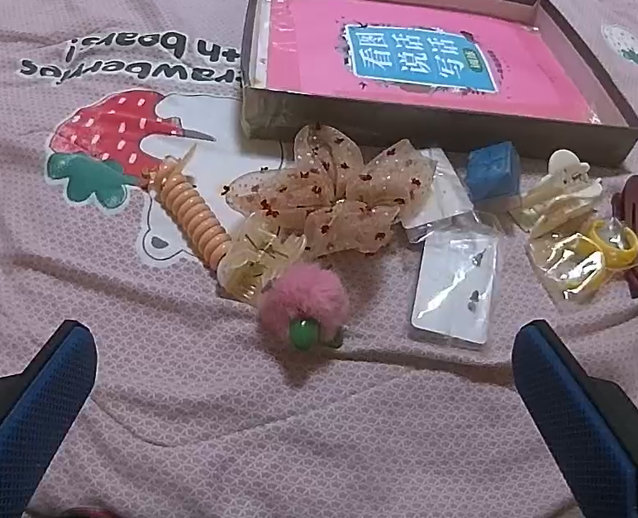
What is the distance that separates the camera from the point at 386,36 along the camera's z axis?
16.07 inches

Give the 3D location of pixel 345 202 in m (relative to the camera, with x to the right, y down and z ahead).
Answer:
(0.014, -0.028, 0.255)

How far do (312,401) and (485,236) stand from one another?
12.9cm

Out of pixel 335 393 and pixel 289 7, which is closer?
pixel 335 393

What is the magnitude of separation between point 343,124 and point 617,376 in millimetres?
223

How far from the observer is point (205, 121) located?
0.323 meters

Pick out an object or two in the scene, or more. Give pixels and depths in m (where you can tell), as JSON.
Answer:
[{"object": "pink booklet", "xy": [417, 59], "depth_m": 0.391}, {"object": "box", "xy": [591, 142], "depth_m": 0.330}, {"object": "coil tie", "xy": [190, 216]}, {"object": "pompom", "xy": [302, 299], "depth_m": 0.214}, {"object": "blue cube", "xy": [492, 171], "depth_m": 0.287}, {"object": "small amber clip", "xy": [256, 258], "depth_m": 0.239}]

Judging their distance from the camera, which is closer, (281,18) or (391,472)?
(391,472)

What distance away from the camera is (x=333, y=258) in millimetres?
266

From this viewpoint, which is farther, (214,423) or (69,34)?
(69,34)

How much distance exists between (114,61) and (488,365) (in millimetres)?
333

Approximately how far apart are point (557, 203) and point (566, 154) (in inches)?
1.52

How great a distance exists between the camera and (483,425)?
22.4 cm

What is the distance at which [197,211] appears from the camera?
25.8 centimetres

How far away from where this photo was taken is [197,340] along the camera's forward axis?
0.228 m

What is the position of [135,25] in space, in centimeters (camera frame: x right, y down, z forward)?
(-15.2, -19.0, 36.8)

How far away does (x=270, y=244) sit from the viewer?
9.53 inches

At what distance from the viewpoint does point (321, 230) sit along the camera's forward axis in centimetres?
25.1
